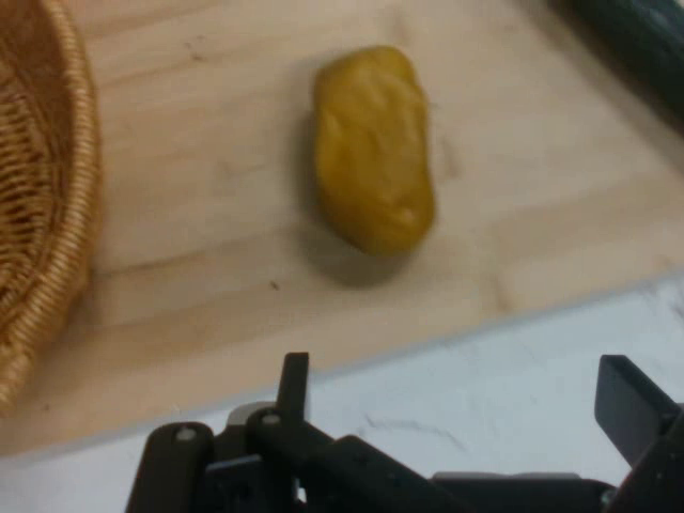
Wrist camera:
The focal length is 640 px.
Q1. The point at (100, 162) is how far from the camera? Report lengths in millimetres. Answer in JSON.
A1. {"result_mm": 262}

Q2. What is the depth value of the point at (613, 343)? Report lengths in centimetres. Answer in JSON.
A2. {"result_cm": 29.8}

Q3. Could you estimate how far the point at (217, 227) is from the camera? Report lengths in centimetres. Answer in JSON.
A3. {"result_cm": 31.5}

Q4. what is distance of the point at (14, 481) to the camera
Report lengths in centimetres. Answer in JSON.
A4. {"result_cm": 29.6}

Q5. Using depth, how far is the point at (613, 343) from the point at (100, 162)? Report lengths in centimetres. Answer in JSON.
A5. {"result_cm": 23.7}

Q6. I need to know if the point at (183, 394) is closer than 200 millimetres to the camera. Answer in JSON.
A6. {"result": false}

